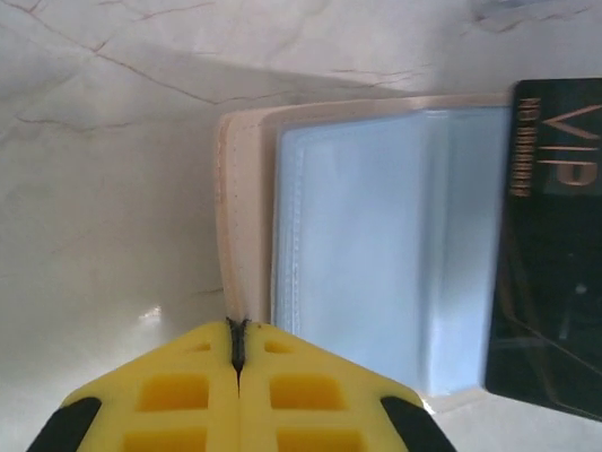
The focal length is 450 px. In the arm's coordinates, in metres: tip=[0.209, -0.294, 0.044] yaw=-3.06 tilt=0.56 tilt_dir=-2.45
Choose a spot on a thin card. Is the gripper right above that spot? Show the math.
Thin card: pixel (548, 249)
Spot straight below the gripper: (192, 304)
Offset right in the image ~ 0.078 m
Offset up in the image ~ 0.015 m
Image right, in the arm's axes = (cos(yaw), sin(yaw)) = (cos(-3.06), sin(-3.06)) = (-0.997, -0.082)
Image up, in the arm's axes = (-sin(yaw), cos(yaw)) = (0.082, -0.997)
Move = offset right * image right + offset up * image up = 0.078 * (-0.997, -0.082) + 0.015 * (0.082, -0.997) = (-0.077, -0.021) m
Target = tip + move = (0.209, -0.294) + (-0.077, -0.021) = (0.132, -0.315) m
Distance to move = sqrt((-0.077)**2 + (-0.021)**2) = 0.080 m
Lined up (within 0.02 m)? 0.080 >= 0.02, so no
